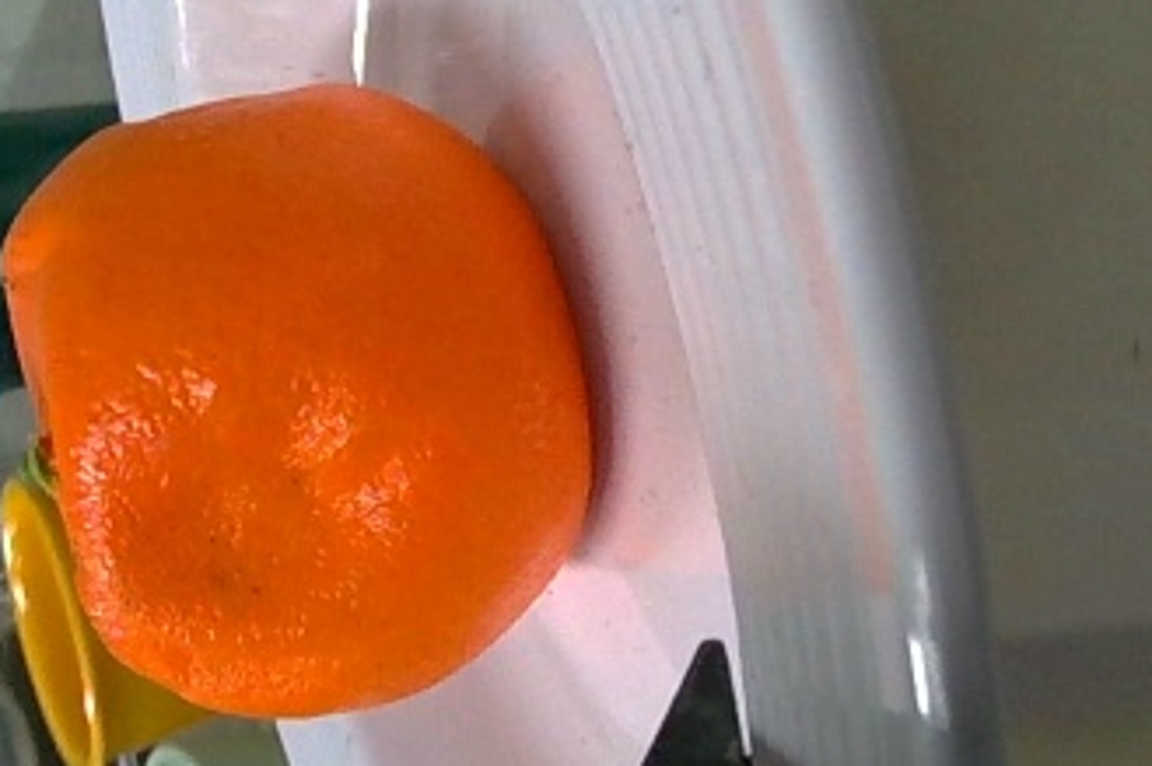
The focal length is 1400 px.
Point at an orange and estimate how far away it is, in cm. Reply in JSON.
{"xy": [295, 316], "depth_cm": 13.4}
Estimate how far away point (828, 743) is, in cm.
6.9
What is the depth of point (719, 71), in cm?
6.3
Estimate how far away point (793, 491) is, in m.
0.067
